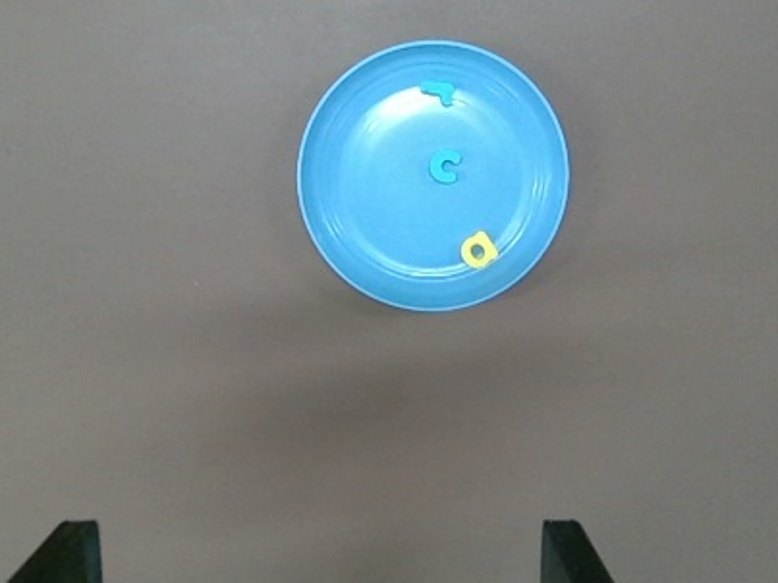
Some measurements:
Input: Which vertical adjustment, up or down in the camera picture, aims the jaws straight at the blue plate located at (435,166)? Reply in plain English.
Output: Shift up.
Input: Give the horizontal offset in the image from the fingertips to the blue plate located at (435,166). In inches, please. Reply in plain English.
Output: For the blue plate located at (435,166): 2 inches to the right.
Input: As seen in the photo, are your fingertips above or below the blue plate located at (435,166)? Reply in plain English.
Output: The fingertips appear below the blue plate located at (435,166) in the photo.
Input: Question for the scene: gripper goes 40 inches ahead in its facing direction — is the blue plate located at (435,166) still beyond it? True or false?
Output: False.
